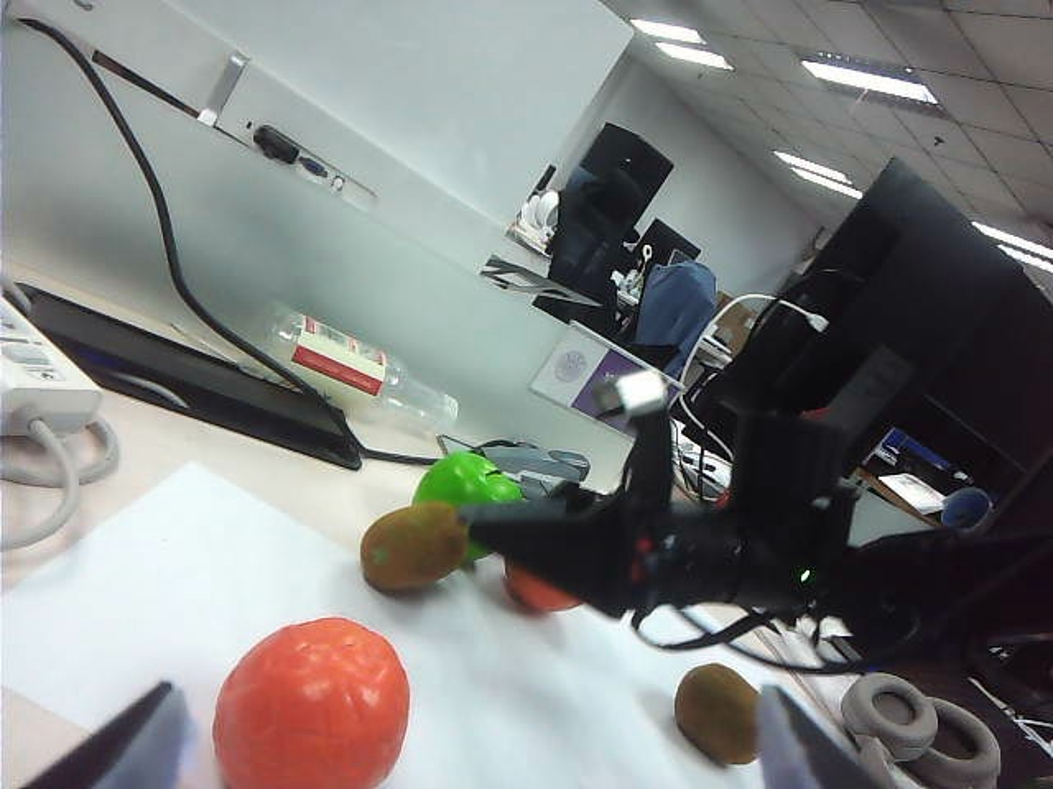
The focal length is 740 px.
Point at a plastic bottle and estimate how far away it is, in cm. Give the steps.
Location: (364, 378)
Opposite edges: (270, 336), (453, 424)
Size in the image = √((453 - 270)² + (424 - 336)²) = 203 px
Real size ≈ 19.4 cm
Distance = focal length × real size / size in the image = 740 × 19.4 / 203 = 70.7 cm
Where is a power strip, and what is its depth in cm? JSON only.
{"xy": [45, 387], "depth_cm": 38.7}
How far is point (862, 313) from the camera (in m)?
1.140
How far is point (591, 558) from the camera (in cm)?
38.2
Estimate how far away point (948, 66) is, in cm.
437.1
